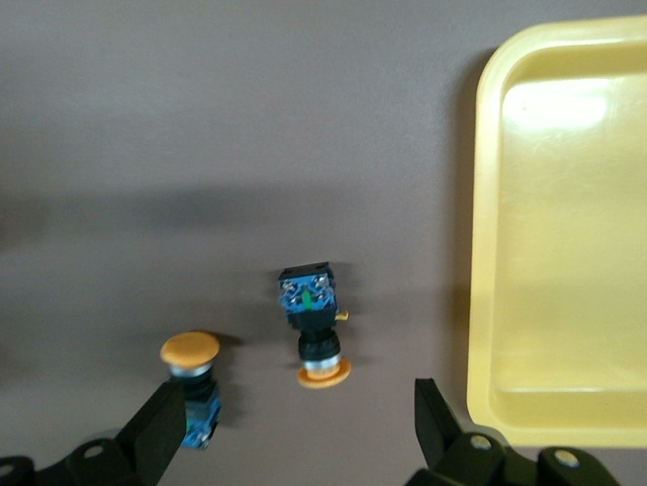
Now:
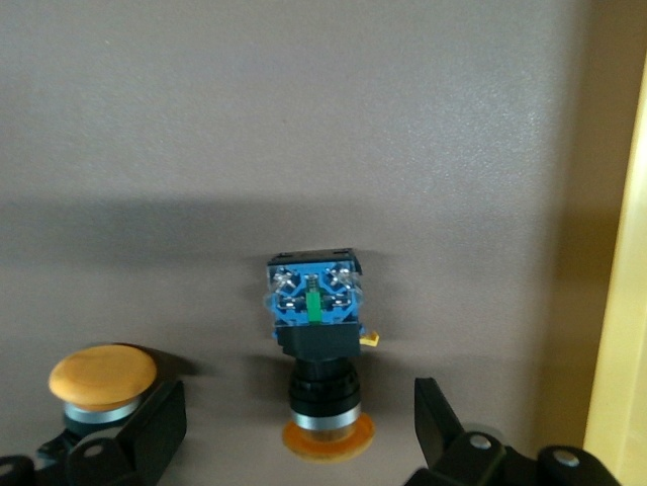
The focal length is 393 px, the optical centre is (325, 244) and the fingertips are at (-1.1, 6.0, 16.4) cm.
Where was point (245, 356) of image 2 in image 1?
[269, 331]
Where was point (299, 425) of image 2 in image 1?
[306, 368]
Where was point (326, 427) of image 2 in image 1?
[321, 368]
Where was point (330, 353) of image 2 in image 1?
[319, 326]
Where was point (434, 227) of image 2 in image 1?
[376, 244]
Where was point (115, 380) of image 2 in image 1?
[196, 352]
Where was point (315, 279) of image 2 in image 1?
[306, 285]
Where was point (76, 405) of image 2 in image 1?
[176, 367]
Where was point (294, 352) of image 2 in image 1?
[298, 327]
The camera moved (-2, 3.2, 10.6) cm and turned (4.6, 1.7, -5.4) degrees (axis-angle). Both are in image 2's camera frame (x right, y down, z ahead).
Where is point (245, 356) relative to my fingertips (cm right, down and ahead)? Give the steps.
Match in image 1: (269, 331)
Lens distortion: small
With the camera's turn undone = (269, 331) rotated by (-4.6, -1.7, 5.4) degrees = (246, 359)
Shift in y = 359 − 356 = 3 px, too small to triangulate
Depth ≈ 17.8 cm
Right of the camera = (x − centre x) × depth ÷ focal length = (245 − 325) × 17.8 ÷ 393 = -3.6 cm
Down from the camera = (y − centre y) × depth ÷ focal length = (356 − 244) × 17.8 ÷ 393 = 5.1 cm
Offset = (right, down, depth) − fingertips = (-3.6, 5.1, 17.8) − (-1.1, 6.0, 16.4) = (-2.5, -0.9, 1.4) cm
Between the fingers? no
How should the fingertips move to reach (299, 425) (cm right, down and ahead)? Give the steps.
Match in image 1: (306, 368)
Lens distortion: small, but the parallax is too slight for a reliable depth
Depth ≈ 15.3 cm
Right of the camera = (x − centre x) × depth ÷ focal length = (299 − 325) × 15.3 ÷ 393 = -1.0 cm
Down from the camera = (y − centre y) × depth ÷ focal length = (425 − 244) × 15.3 ÷ 393 = 7.0 cm
Offset = (right, down, depth) − fingertips = (-1.0, 7.0, 15.3) − (-1.1, 6.0, 16.4) = (0.1, 1.0, -1.1) cm
Between the fingers? yes
